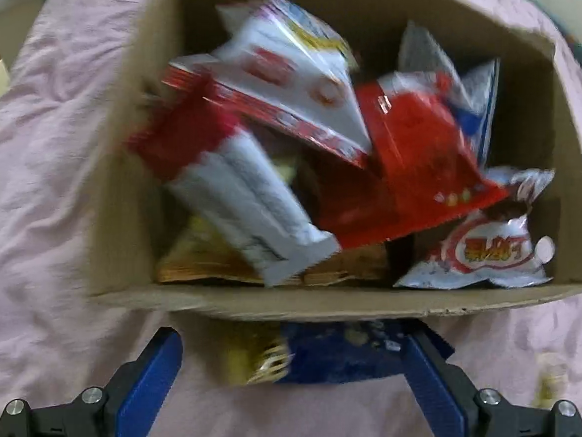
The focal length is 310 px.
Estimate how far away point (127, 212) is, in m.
0.116
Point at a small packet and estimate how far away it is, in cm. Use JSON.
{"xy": [195, 147], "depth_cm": 9.7}
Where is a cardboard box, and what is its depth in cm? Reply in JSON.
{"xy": [366, 4], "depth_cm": 14.2}
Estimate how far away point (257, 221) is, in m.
0.124
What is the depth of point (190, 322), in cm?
16.3
